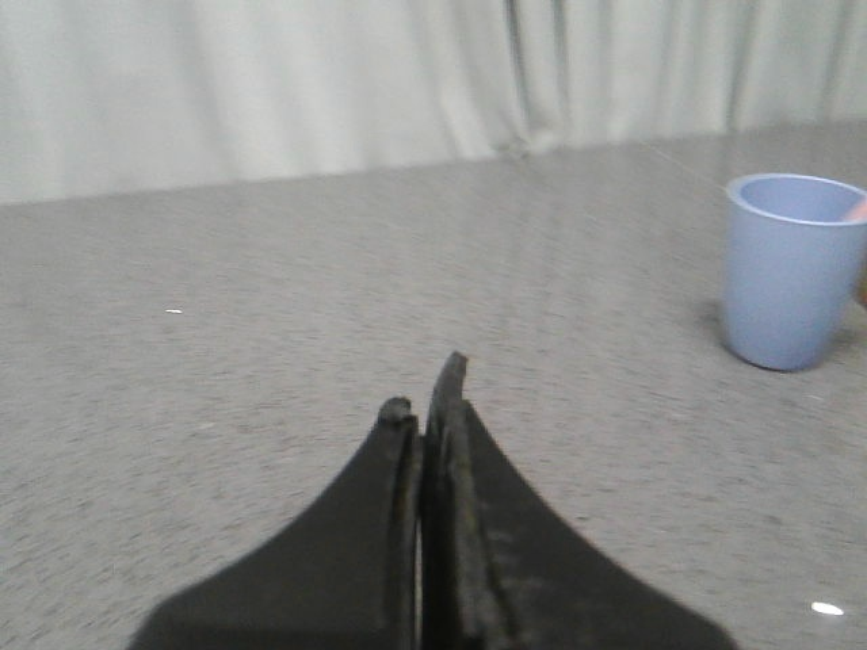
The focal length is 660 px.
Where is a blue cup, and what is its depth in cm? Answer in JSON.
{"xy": [795, 257], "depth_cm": 37.0}
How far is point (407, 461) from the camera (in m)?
0.101
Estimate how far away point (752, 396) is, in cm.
39.9
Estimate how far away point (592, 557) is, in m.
0.073
